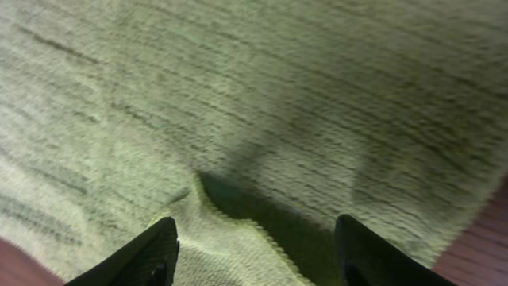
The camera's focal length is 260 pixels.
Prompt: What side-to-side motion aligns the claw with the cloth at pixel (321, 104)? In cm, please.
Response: 2.8 centimetres to the right, more or less.

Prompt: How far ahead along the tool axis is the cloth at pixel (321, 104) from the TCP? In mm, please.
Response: 27 millimetres.

